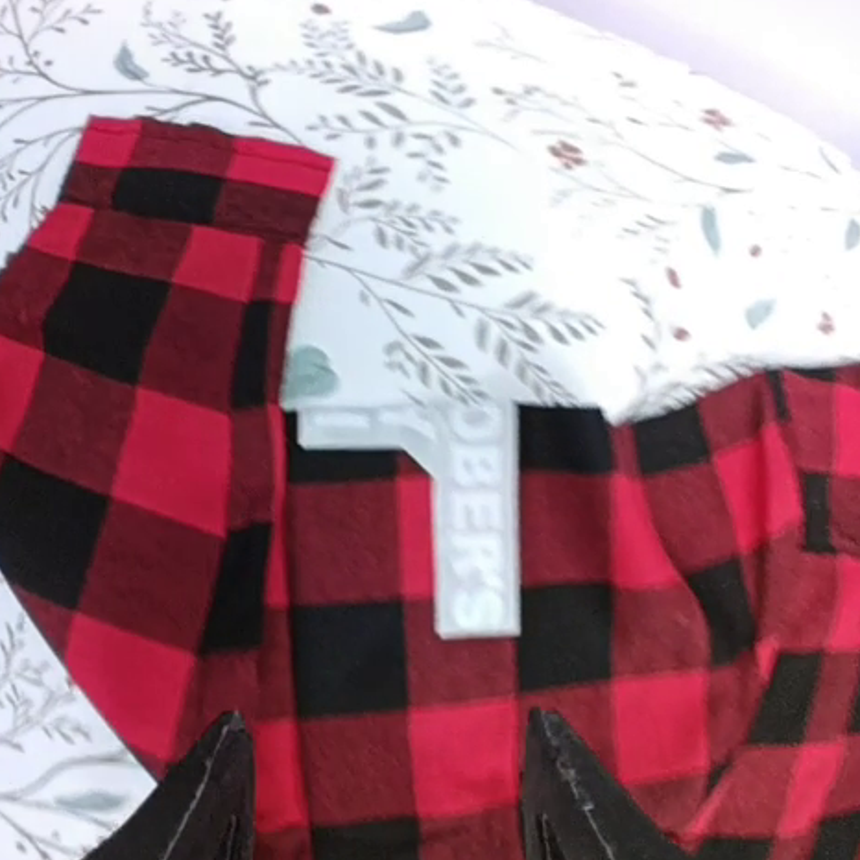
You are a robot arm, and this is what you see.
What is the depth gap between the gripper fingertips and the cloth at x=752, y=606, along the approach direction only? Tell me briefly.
9.5cm in the pointing direction.
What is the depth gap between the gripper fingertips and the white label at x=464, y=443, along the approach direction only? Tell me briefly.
12.2cm in the pointing direction.
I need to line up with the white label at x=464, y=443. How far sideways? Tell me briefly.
Maybe 2.5cm right.
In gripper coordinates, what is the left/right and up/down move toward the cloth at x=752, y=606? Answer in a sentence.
Shift 13.9cm right and 6.6cm down.
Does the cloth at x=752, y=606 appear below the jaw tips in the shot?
No.
